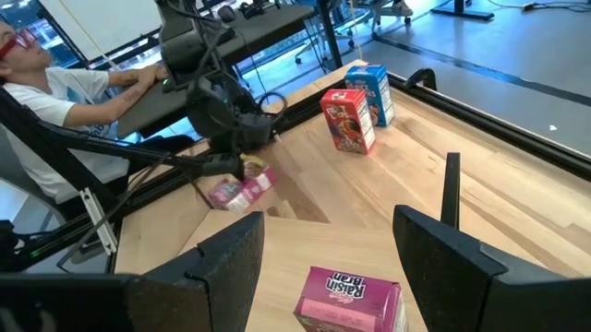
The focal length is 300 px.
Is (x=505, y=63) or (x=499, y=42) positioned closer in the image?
(x=505, y=63)

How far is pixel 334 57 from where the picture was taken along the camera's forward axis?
2857mm

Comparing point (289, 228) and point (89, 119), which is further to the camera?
point (89, 119)

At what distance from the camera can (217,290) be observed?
0.062m

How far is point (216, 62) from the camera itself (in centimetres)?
44.5

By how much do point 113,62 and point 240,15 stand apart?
6.708ft

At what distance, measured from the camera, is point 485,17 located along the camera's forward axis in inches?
111.98

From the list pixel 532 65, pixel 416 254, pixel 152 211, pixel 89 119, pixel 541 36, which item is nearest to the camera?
pixel 416 254

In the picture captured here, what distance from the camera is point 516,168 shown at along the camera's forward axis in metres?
0.452

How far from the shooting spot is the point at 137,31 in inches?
107.42

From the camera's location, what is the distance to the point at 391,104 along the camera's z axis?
63.2 cm

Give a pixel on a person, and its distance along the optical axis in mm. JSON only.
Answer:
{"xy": [55, 84], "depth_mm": 1129}

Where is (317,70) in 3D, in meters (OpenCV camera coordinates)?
(0.163, -0.982, 3.071)

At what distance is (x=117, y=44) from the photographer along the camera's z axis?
2.708 metres

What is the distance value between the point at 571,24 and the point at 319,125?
2771 millimetres

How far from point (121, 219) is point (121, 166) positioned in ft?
1.319

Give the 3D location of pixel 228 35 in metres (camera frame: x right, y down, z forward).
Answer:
(-0.262, -0.470, 1.071)

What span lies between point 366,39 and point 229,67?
9.445 feet

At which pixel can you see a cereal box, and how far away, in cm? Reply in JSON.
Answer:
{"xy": [351, 300], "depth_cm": 21.4}
